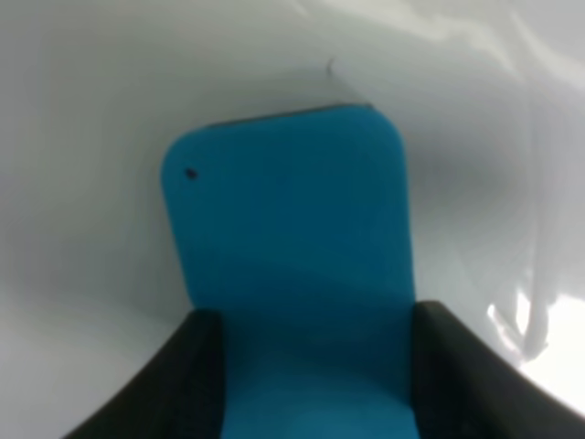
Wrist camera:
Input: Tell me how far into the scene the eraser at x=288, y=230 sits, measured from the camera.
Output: Estimated at 10.9 cm.
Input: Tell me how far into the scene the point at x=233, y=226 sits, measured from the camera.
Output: Estimated at 10.9 cm.
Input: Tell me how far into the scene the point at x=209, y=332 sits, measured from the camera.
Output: Estimated at 10.8 cm.
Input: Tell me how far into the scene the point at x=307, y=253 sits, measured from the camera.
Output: Estimated at 10.9 cm.
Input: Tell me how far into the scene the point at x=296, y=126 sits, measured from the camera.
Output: Estimated at 10.3 cm.
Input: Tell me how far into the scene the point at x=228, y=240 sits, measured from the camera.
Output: Estimated at 10.9 cm.
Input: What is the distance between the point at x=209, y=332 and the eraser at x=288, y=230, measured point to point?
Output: ~2.5 cm
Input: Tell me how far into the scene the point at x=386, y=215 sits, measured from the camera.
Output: 10.7 cm, roughly.
